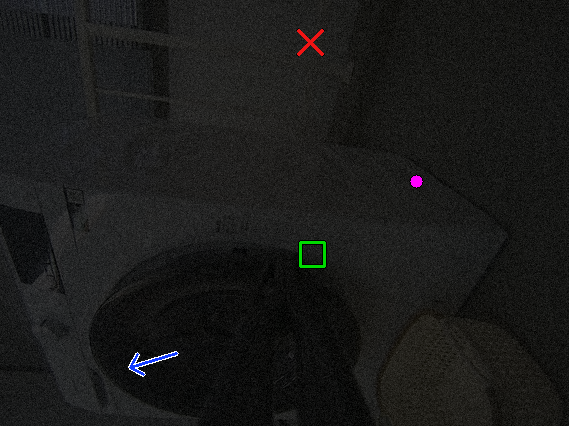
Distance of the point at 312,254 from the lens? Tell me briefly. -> Close to 441 millimetres.
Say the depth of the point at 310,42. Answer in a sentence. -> That's 1040 millimetres.
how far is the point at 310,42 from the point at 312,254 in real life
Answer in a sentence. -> The distance is about 911 millimetres.
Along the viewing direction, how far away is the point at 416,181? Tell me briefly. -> 590 millimetres or so.
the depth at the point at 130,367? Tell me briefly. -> Somewhere near 491 millimetres.
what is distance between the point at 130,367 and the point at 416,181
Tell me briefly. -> ~641 millimetres
